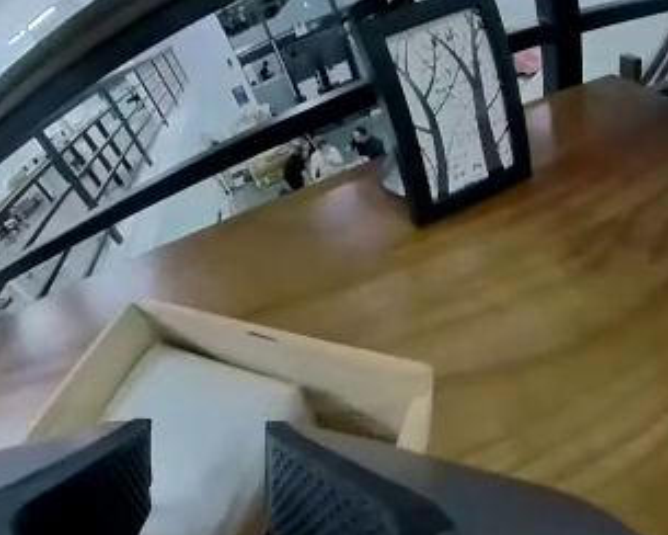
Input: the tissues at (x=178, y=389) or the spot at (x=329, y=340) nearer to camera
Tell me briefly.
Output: The tissues at (x=178, y=389) is in front.
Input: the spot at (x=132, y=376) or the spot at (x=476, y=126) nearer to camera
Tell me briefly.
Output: The spot at (x=132, y=376) is in front.
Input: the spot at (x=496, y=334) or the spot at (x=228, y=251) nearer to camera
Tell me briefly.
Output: The spot at (x=496, y=334) is in front.
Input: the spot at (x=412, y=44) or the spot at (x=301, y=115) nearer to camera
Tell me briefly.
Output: The spot at (x=412, y=44) is in front.
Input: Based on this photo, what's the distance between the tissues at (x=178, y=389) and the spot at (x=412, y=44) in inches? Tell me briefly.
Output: I'd say 10.0 in.
